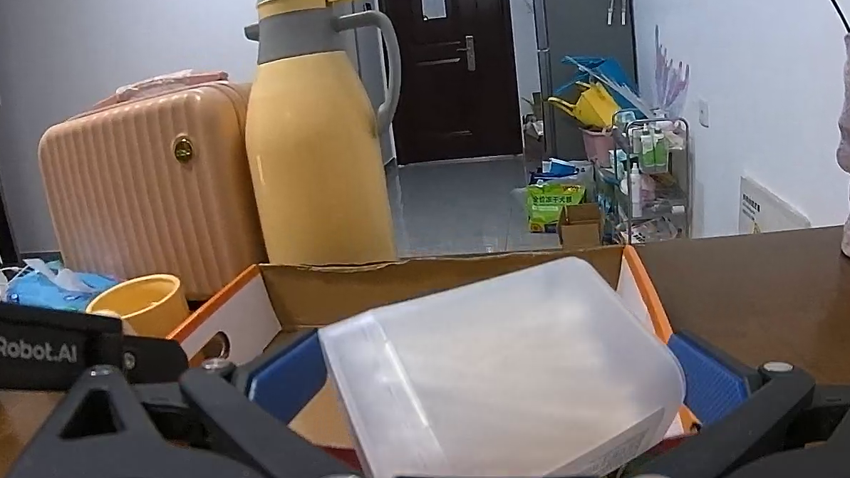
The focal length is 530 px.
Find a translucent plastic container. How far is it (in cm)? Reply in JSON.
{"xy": [530, 374], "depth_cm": 12.0}
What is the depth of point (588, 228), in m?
2.175
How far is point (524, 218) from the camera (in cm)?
323.5
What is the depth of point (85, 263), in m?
0.505
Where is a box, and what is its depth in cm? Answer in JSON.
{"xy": [581, 223], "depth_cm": 219.9}
